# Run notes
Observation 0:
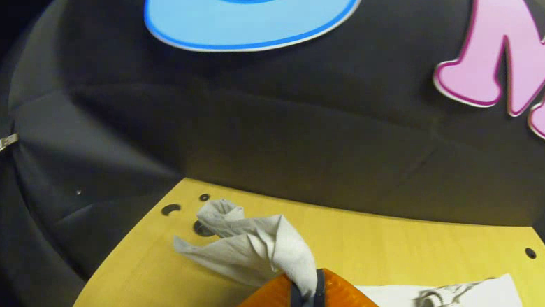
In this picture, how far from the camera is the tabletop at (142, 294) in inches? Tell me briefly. Close to 9.1 in.
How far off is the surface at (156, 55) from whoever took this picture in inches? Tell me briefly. Around 11.0 in.
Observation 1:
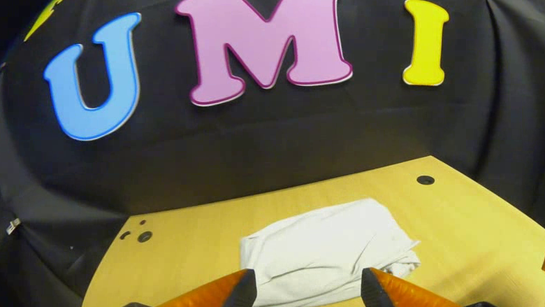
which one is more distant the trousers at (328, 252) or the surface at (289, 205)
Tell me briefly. The more distant is the surface at (289, 205).
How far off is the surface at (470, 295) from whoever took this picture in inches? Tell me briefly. 7.0 in or so.
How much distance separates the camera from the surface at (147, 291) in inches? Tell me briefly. About 13.7 in.
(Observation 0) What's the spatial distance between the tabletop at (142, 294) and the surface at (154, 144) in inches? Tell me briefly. The distance is about 13.0 in.
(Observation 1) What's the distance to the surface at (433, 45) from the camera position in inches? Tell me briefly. Roughly 15.9 in from the viewpoint.
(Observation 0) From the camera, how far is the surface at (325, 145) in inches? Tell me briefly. It's about 12.6 in away.
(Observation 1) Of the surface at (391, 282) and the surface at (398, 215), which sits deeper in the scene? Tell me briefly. the surface at (398, 215)
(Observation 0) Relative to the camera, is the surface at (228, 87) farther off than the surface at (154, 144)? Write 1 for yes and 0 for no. 0
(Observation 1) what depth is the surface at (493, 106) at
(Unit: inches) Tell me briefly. The camera is 18.6 in from the surface at (493, 106).
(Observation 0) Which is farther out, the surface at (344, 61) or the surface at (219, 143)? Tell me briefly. It would be the surface at (219, 143).
